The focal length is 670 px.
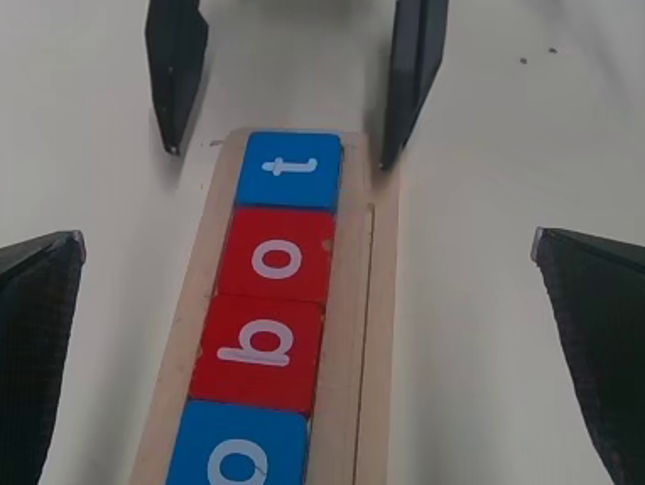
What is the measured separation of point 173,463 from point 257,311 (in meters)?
0.049

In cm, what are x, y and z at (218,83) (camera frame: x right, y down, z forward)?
(-4.4, -6.7, 27.6)

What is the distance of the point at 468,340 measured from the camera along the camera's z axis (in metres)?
0.205

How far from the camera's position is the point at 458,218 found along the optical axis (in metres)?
0.232

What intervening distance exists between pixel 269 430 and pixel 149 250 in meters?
0.085

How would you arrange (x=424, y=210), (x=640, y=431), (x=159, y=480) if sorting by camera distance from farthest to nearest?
(x=424, y=210) → (x=159, y=480) → (x=640, y=431)

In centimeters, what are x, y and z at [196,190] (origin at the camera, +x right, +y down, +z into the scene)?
(-4.7, -1.9, 24.4)

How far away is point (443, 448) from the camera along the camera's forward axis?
0.186m

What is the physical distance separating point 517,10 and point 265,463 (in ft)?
0.740

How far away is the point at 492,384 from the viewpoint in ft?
0.645

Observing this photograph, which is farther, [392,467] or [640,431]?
[392,467]

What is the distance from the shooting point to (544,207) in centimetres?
23.4

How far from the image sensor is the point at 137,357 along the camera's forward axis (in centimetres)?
20.6

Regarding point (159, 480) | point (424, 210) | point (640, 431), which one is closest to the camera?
point (640, 431)

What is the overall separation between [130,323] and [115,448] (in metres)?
0.041

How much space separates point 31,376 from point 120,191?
0.569 feet

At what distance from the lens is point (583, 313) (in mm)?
96

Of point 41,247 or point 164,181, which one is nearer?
point 41,247

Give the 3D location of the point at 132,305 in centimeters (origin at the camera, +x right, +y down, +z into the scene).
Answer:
(-6.3, 2.1, 21.7)

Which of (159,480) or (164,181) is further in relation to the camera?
(164,181)

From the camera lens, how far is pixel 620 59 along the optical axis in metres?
0.276

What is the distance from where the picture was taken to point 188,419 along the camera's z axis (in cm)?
17.8

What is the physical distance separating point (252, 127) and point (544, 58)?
12.4 cm
